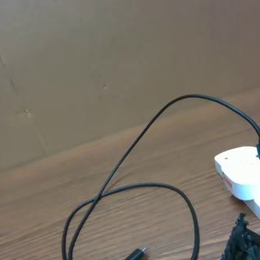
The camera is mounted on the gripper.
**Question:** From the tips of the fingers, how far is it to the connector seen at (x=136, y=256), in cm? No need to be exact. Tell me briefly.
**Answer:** About 22 cm.

